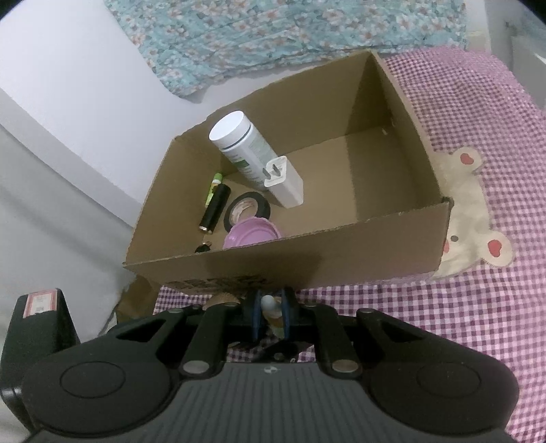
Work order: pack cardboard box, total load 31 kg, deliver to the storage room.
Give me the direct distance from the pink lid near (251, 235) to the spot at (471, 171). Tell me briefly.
10.3 inches
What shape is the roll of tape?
Round, like a ring
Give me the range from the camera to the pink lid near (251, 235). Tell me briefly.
Estimated at 11.5 inches.
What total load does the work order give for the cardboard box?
The work order gives a total load of 31 kg.
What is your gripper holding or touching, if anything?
Your gripper seems to have a small white object between its black fingers.
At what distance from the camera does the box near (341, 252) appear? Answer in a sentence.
It's 6.5 inches away.
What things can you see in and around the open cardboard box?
White-capped container, small white item, tape roll, pink round object, patterned cloths
